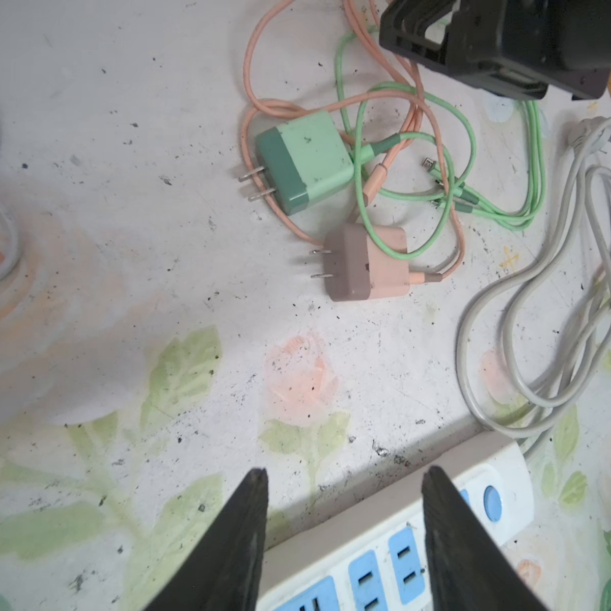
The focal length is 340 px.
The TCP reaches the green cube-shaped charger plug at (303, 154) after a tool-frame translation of 2.5 centimeters to the left, 6.8 centimeters up and 14.0 centimeters forward.
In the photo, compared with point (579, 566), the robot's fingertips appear higher.
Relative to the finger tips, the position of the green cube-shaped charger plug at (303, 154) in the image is higher.
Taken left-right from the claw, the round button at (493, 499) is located 9.0 centimeters to the right.
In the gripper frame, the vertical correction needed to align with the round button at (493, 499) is 11.5 centimeters down.
